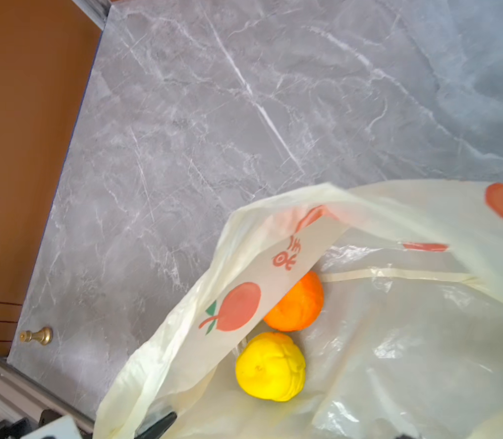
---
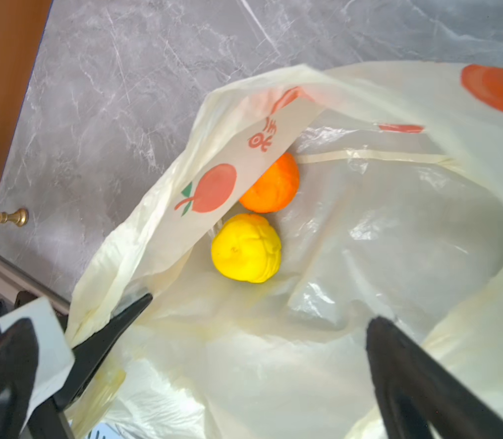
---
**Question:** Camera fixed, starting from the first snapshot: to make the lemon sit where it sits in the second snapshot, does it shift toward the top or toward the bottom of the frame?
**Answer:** toward the top

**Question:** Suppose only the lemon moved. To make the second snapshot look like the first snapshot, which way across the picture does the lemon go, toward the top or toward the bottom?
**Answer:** toward the bottom

